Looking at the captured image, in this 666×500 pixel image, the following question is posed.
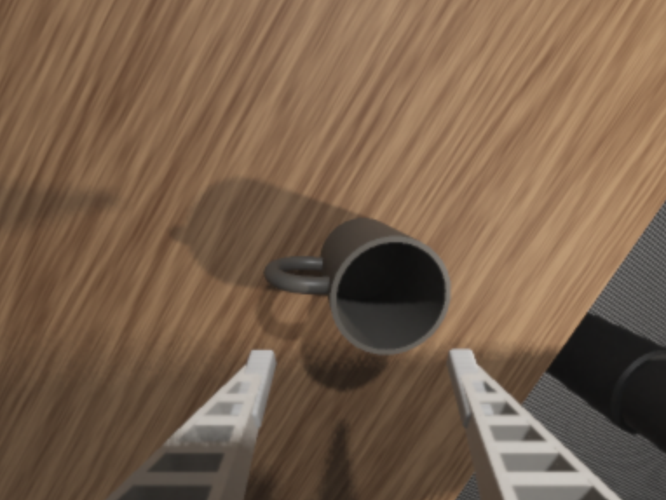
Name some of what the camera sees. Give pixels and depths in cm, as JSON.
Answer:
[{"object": "mug", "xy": [373, 284], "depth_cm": 26.5}]

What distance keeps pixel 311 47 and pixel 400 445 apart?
328 mm

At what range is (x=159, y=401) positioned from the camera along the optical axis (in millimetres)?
272

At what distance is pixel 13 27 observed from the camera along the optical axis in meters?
0.217

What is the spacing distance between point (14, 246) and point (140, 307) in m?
0.084

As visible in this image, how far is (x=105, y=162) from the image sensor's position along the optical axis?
236mm

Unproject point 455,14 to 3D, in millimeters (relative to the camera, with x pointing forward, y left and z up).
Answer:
(236, -88, 164)

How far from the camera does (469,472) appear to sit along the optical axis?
1.039ft

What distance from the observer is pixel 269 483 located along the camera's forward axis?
296 mm

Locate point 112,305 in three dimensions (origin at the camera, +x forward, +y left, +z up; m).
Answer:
(0.254, 0.153, -0.040)

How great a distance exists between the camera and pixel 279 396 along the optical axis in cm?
28.1

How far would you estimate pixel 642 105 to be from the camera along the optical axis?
261mm

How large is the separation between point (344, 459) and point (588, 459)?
4.310 ft

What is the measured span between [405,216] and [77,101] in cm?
22.7

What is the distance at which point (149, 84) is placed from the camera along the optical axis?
0.229m
